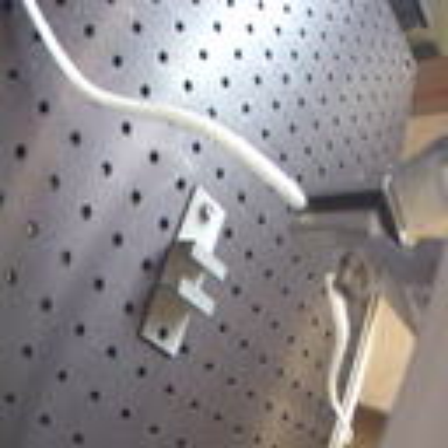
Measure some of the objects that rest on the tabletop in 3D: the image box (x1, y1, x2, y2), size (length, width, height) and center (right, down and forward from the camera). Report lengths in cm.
- metal bracket: [140, 189, 228, 357]; [8.8, 3.2, 2.9]; [-2.1, 2.6, 24.8] cm

